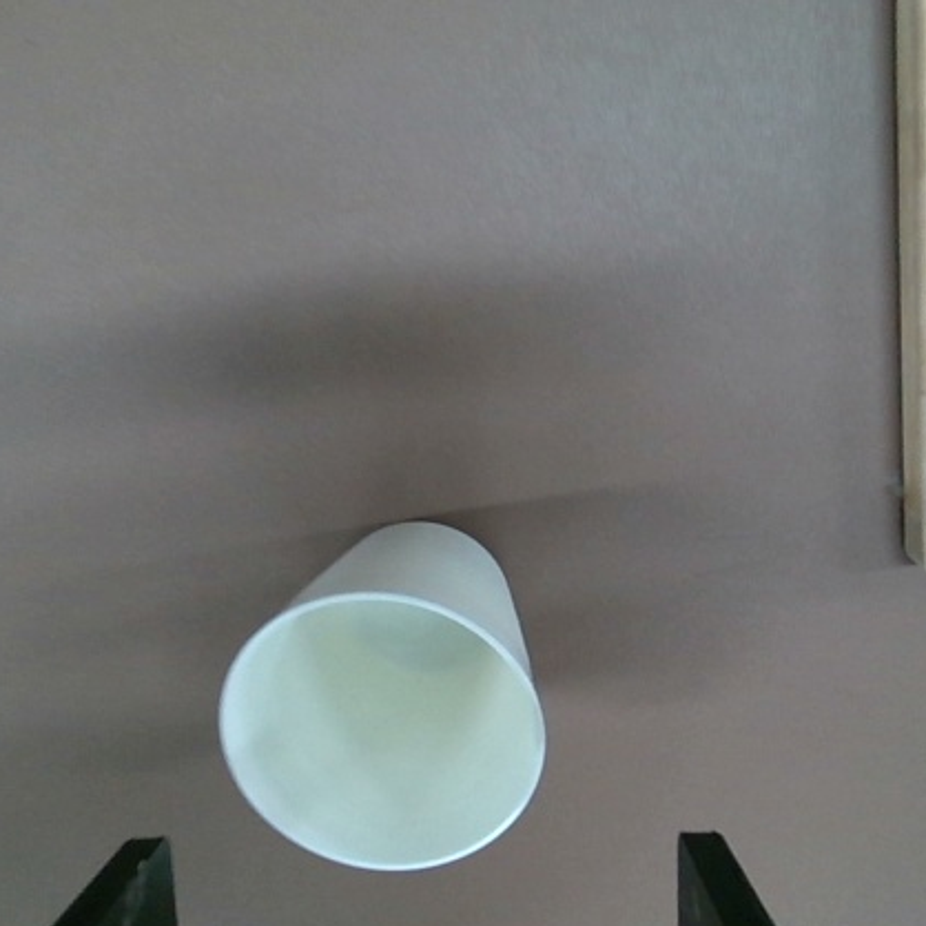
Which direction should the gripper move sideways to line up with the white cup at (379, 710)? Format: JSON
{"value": "left"}
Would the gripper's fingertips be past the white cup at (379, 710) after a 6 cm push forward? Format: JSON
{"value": false}
